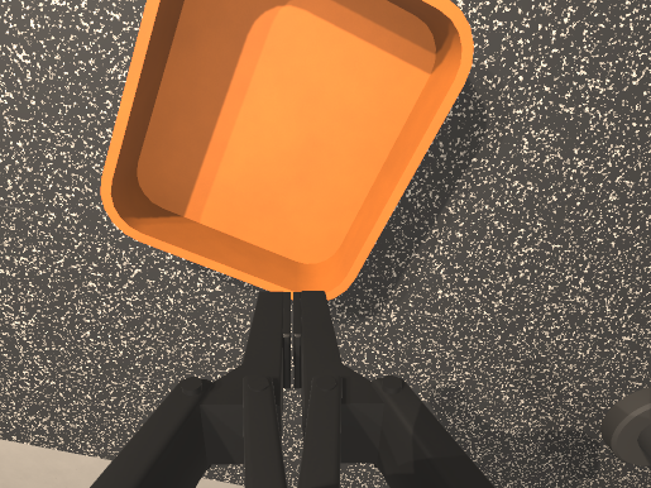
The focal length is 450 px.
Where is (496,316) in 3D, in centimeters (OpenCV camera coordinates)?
(15.2, 6.5, 40.5)

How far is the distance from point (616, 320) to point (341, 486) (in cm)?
32.1

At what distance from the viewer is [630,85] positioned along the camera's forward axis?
0.333 meters

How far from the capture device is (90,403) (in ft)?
1.371

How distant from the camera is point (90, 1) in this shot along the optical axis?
289 millimetres

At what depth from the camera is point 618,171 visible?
35.8cm

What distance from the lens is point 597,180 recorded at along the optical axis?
0.360 meters

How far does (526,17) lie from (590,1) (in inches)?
1.63

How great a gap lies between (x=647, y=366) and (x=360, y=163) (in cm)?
34.5

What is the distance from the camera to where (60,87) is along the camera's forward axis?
307 mm

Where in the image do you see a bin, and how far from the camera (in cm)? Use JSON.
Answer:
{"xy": [279, 114], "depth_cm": 32.1}

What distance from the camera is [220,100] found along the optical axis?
1.033 feet

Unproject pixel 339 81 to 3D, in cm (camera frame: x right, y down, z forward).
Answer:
(0.9, -11.2, 31.6)

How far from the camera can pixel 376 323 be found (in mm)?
400

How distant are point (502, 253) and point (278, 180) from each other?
195 mm
